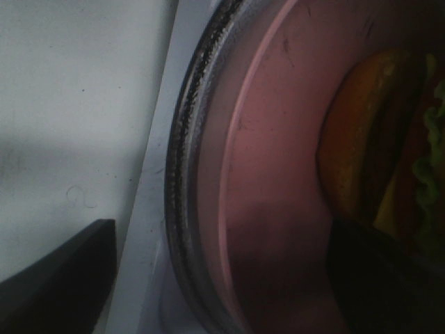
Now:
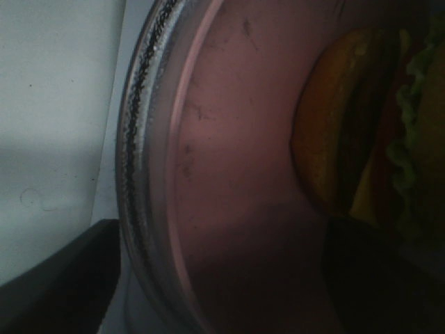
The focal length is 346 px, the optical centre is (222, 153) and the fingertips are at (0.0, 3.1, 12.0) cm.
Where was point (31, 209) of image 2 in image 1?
[75, 205]
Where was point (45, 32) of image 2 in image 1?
[98, 40]
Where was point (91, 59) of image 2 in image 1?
[137, 67]
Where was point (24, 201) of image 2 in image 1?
[69, 197]
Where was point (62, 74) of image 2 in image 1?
[111, 80]
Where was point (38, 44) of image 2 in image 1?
[91, 52]
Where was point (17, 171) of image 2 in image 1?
[65, 169]
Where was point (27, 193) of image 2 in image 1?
[72, 190]
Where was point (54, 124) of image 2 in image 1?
[101, 126]
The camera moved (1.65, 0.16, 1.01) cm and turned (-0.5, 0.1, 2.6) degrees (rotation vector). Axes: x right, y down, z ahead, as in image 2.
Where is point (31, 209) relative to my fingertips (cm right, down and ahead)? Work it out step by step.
Same point in image 1: (75, 205)
Lens distortion: small
Corrected for the turn = (75, 205) rotated by (0.5, -0.1, -2.6) degrees = (77, 209)
Parallax in x = 77 - 31 = 46 px
Pixels from centre = 77 - 222 = -145 px
Depth = (focal length × move right - pixels from centre × move ahead) / parallax = (346 × 1.65 - (-145) × 1.01) / 46 = (570.9 - (-146.45)) / 46 = 717.35 / 46 = 15.6 cm
Right of the camera = (x - centre x) × depth / focal length = (31 - 222) × 15.6 / 346 = -8.6 cm
Down from the camera = (y - centre y) × depth / focal length = (209 - 153) × 15.6 / 346 = 2.5 cm
Offset = (right, down, depth) - fingertips = (-8.6, 2.5, 15.6) - (0.0, 3.1, 12.0) = (-8.6, -0.6, 3.6) cm
Is that point where the fingertips would close? no
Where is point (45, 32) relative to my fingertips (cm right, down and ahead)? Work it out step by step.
Same point in image 1: (98, 40)
Lens distortion: small
Corrected for the turn = (98, 40) rotated by (0.5, -0.1, -2.6) degrees = (92, 42)
Parallax in x = 92 - 45 = 47 px
Pixels from centre = 92 - 222 = -130 px
Depth = (focal length × move right - pixels from centre × move ahead) / parallax = (346 × 1.65 - (-130) × 1.01) / 47 = (570.9 - (-131.3)) / 47 = 702.2 / 47 = 14.9 cm
Right of the camera ≈ -7.5 cm
Down from the camera ≈ -5.1 cm
Offset = (right, down, depth) - fingertips = (-7.5, -5.1, 14.9) - (0.0, 3.1, 12.0) = (-7.5, -8.2, 2.9) cm
Is that point where the fingertips would close? no
